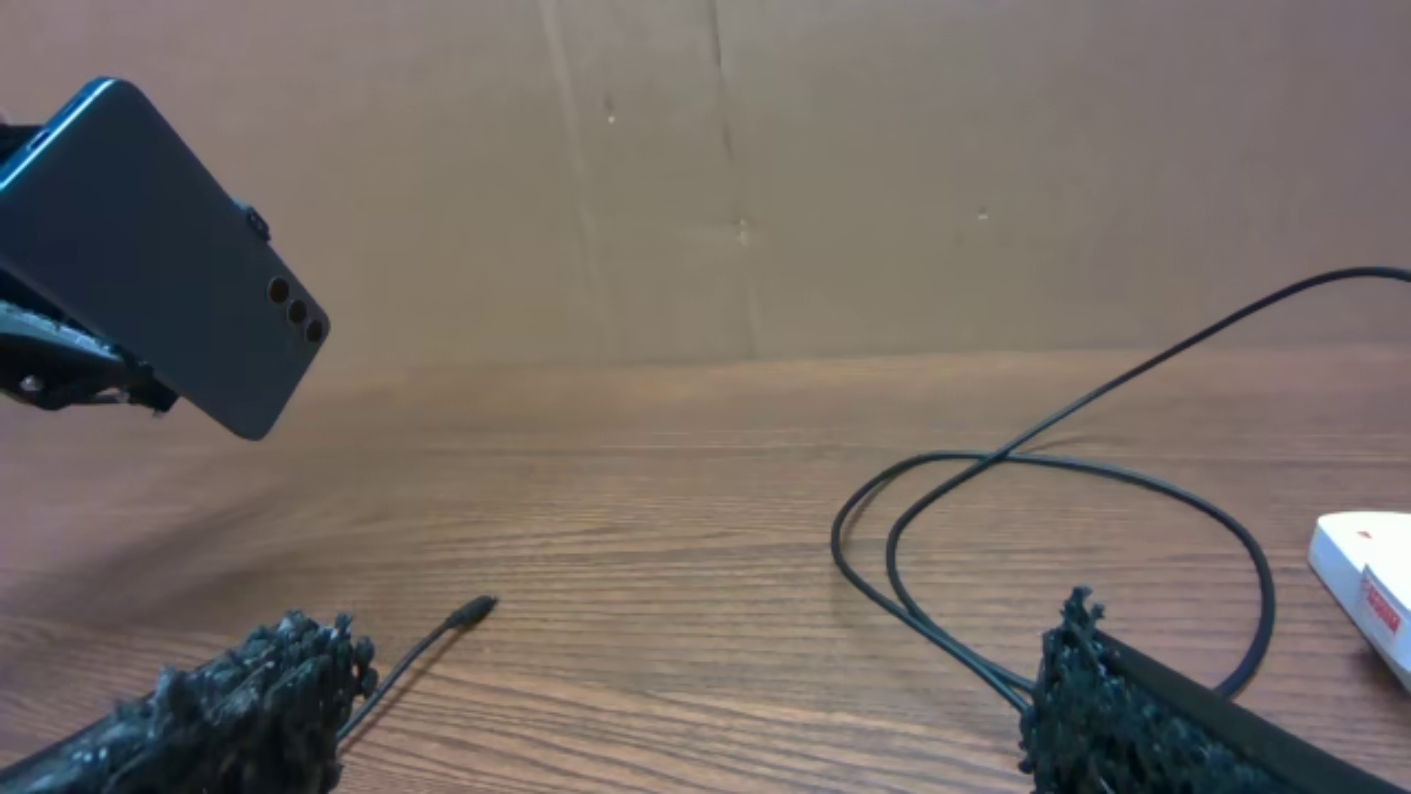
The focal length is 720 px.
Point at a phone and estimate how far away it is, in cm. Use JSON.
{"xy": [139, 256], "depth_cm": 27.0}
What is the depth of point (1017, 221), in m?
0.550
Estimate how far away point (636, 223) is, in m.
0.636
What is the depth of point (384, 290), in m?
0.744
